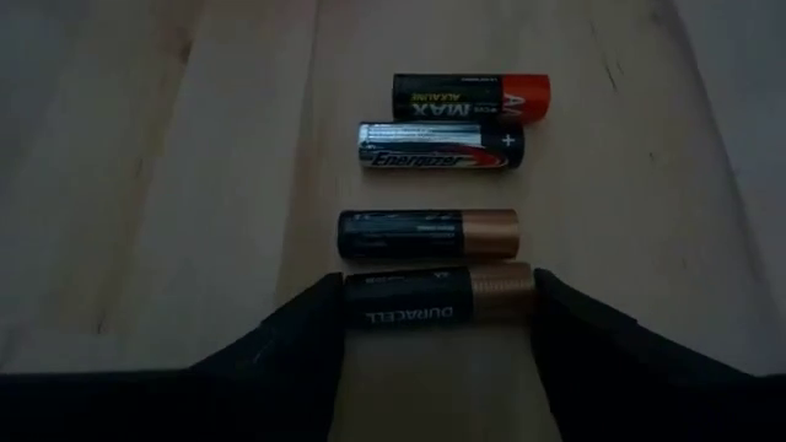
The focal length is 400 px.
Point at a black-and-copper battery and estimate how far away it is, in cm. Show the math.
Position in the image: (439, 298)
Endpoints: (438, 267), (442, 325)
Apparent size = sqrt((442 - 438)**2 + (325 - 267)**2) = 58 px
Physical size ~ 1.4 cm
Distance from the camera = focal length * physical size / apparent size = 400 * 1.4 / 58 = 9.7 cm
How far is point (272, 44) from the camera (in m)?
0.142
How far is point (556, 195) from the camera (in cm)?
11.7
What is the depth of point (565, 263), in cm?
11.0
